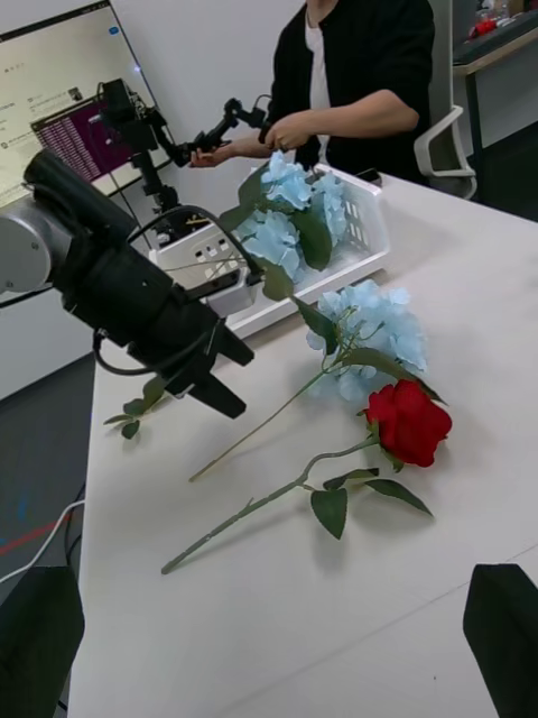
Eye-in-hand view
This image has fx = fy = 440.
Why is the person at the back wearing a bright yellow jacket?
The person's jacket is actually black, not yellow.
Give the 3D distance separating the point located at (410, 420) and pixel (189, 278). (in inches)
23.3 inches
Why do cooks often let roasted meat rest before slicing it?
Resting helps the meat hold on to more of its juices when it is cut.
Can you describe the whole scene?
A black robot arm reaches over a white table where artificial-looking red and pale blue flowers lie. Behind them is a white basket holding more blue flowers. A person stands at the far side near another black arm, with a large screen on the left.
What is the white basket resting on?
On the white table.
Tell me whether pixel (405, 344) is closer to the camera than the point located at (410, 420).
nope
